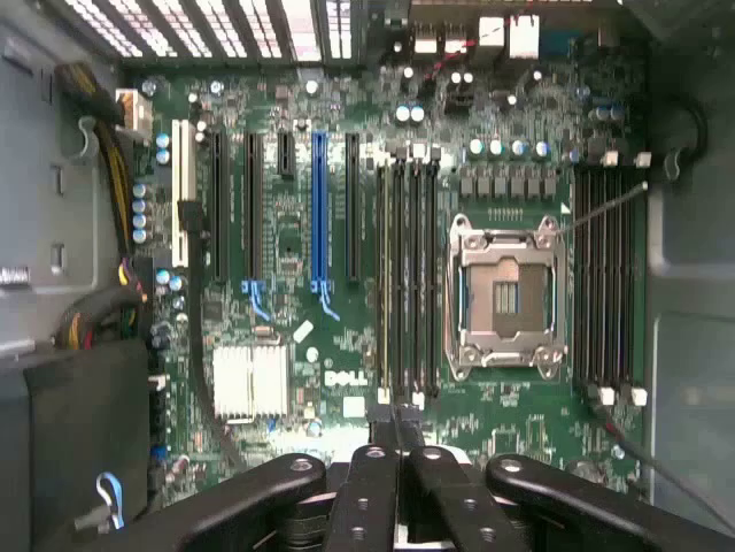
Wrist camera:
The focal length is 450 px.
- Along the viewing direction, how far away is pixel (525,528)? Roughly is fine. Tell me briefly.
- The depth of pixel (525,528) is 0.10 metres.
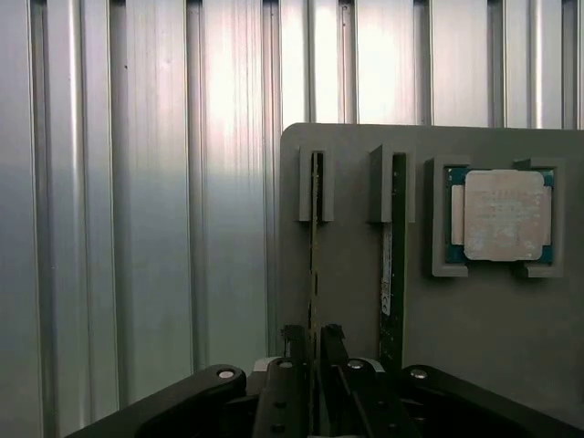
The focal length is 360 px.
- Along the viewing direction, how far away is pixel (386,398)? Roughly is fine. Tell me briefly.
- The depth of pixel (386,398) is 0.09 metres.
